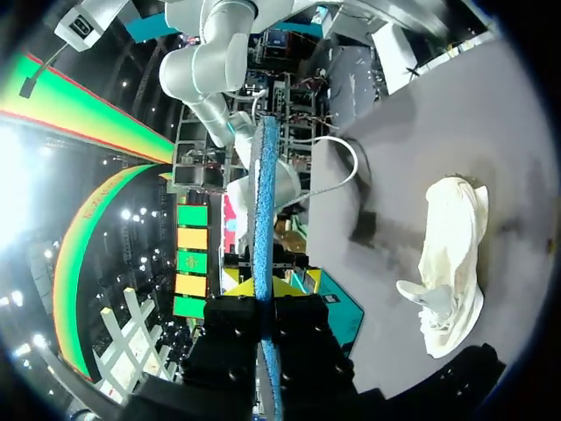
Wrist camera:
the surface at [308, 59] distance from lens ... 10.4 ft.
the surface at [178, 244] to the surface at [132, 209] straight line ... 9.3 ft.
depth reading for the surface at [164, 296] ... 20.1 ft.
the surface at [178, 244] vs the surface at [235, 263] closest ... The surface at [235, 263].
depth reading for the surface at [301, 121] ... 7.6 ft.
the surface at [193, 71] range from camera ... 0.8 ft.
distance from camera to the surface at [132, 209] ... 15.2 ft.
